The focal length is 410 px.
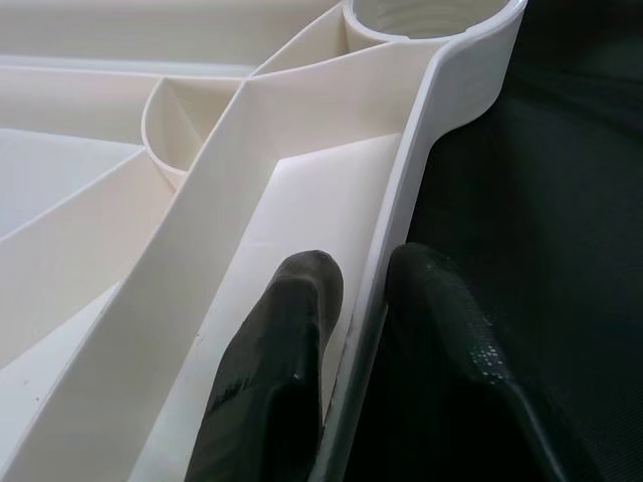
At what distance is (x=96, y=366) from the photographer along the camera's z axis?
95 millimetres

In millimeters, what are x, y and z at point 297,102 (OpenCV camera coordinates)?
(-9, -49, 147)

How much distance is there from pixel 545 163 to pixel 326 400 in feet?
0.352

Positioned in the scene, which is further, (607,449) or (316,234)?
(316,234)

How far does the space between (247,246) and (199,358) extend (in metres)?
0.042

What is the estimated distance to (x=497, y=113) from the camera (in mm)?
153

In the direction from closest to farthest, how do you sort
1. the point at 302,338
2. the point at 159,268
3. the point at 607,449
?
the point at 302,338 → the point at 607,449 → the point at 159,268

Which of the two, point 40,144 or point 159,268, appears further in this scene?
point 40,144

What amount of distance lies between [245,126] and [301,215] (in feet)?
0.123

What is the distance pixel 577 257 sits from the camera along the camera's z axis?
0.374 feet

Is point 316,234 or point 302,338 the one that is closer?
point 302,338

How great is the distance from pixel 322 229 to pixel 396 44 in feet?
0.205

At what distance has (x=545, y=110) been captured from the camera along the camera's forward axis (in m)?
0.148

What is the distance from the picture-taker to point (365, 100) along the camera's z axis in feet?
0.462

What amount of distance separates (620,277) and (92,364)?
13.5cm

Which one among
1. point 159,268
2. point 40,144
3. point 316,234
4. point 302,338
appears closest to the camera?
point 302,338

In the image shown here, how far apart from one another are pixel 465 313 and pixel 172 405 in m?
0.095

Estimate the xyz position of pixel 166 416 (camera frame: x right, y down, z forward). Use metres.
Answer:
(-0.046, 0.052, 0.118)

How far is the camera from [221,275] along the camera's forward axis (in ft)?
0.457

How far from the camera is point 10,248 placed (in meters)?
0.128

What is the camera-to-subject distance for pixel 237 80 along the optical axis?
5.92 inches

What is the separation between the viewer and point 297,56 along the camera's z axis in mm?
158

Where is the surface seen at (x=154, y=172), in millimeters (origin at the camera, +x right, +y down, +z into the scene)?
(-60, -24, 145)
